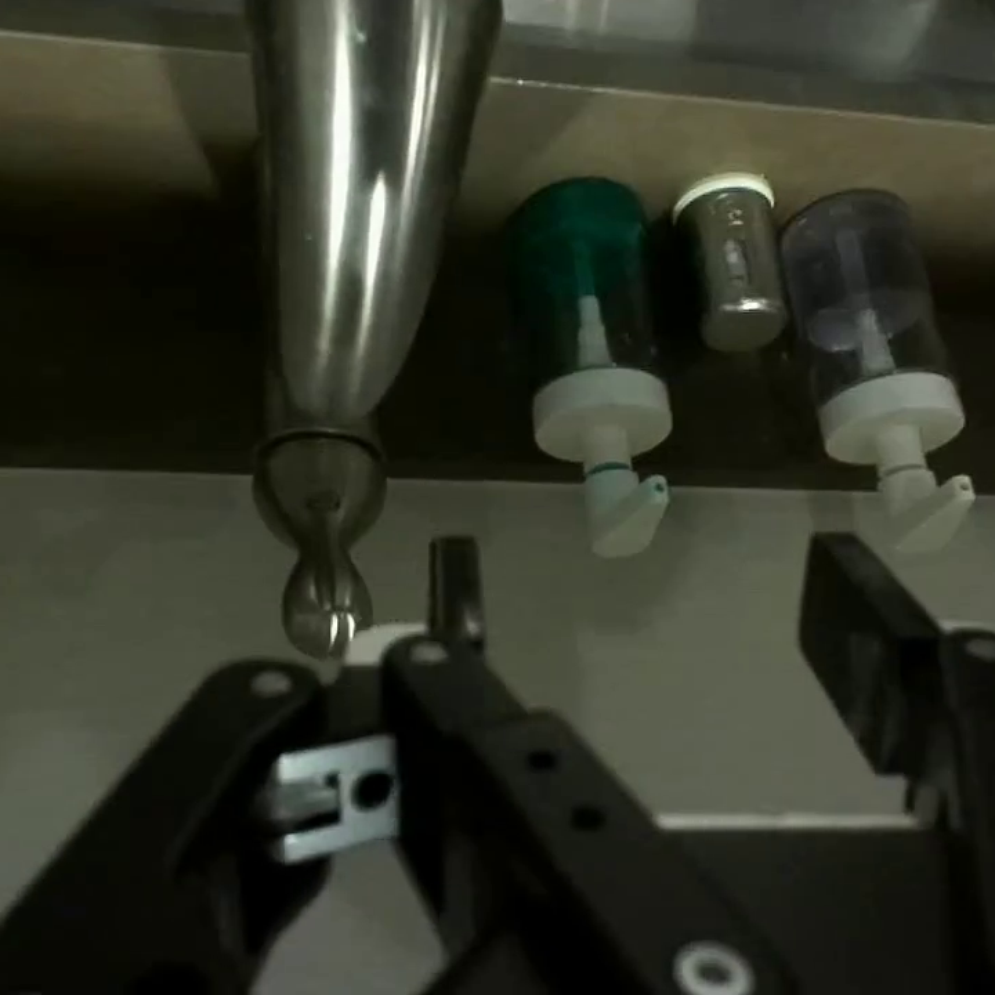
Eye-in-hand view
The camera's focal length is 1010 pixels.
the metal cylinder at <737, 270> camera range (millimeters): 448
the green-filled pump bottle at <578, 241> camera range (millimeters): 463
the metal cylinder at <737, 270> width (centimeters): 4
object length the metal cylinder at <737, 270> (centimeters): 8
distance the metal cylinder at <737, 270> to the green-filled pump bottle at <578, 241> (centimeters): 7
